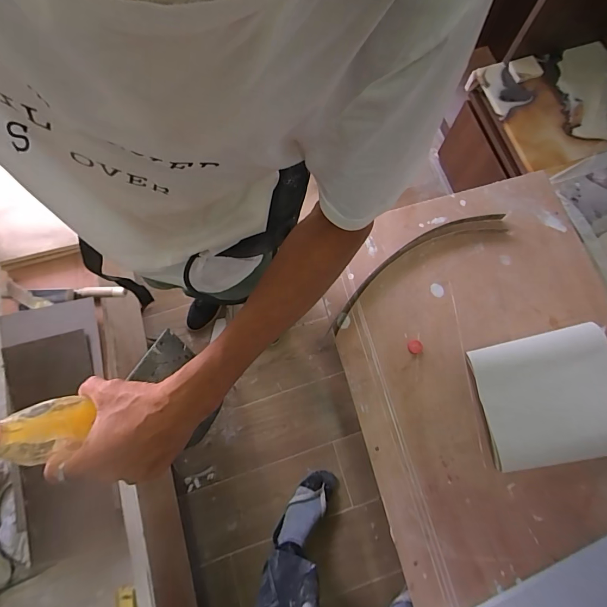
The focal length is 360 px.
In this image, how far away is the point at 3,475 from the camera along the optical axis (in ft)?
3.130

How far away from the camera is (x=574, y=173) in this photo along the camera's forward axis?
906mm

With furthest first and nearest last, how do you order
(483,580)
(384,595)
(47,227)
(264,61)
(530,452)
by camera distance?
(384,595) → (47,227) → (530,452) → (483,580) → (264,61)

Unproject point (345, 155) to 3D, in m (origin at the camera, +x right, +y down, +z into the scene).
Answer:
(0.033, -0.112, 0.257)

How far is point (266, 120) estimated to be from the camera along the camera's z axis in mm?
200

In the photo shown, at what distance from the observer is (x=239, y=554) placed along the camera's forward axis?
1.278m

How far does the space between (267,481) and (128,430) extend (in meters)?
1.044

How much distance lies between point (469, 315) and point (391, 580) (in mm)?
981

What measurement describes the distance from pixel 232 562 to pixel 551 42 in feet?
6.316

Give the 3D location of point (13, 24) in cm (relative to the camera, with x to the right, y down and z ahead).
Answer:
(-12.8, -12.5, 15.5)

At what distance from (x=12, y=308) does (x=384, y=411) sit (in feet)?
3.083

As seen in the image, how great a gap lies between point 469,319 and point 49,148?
0.774 metres

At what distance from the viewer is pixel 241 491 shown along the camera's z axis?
1274mm

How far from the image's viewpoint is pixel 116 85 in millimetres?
163

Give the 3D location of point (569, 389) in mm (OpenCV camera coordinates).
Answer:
(623, 193, 837)

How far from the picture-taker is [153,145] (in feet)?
0.702

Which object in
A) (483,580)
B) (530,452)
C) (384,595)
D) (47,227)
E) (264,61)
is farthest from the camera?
(384,595)

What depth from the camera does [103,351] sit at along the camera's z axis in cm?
93.6

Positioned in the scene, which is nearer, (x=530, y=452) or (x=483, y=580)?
(x=483, y=580)

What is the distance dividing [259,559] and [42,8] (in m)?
1.466

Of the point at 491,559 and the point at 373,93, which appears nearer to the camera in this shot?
the point at 373,93

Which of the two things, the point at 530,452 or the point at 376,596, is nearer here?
the point at 530,452

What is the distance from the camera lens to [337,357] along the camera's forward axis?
1295mm
